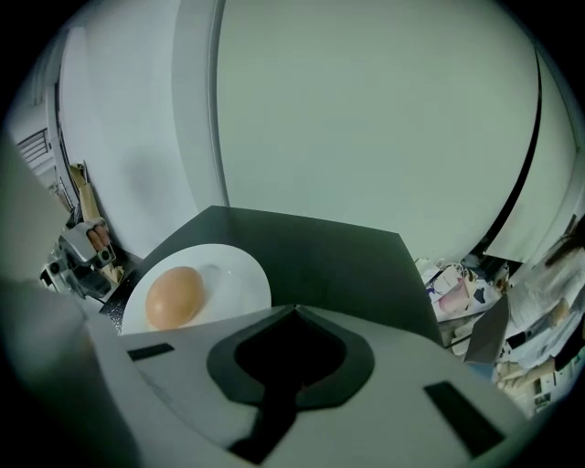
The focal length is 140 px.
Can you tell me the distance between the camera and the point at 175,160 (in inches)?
12.12

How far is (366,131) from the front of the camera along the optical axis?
0.999ft

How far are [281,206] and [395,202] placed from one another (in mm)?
396

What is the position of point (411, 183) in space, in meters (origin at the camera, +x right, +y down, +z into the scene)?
(0.375, -0.158, 0.345)

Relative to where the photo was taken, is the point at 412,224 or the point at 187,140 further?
the point at 412,224

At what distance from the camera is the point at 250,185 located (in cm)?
47.0

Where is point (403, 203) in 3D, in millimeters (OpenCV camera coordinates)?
(369, -100, 387)

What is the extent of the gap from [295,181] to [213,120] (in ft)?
1.204

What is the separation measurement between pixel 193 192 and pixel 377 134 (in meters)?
0.580

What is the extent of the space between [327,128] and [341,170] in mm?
130

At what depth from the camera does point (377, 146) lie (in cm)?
32.1

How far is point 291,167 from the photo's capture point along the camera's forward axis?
41.1 centimetres

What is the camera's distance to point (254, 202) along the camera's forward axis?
507 mm

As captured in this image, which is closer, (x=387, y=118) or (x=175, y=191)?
(x=387, y=118)

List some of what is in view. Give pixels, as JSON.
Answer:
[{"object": "plate", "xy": [230, 277]}]

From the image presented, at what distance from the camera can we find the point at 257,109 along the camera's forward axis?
0.335 meters

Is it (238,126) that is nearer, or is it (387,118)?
(387,118)

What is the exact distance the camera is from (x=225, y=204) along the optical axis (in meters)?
0.536
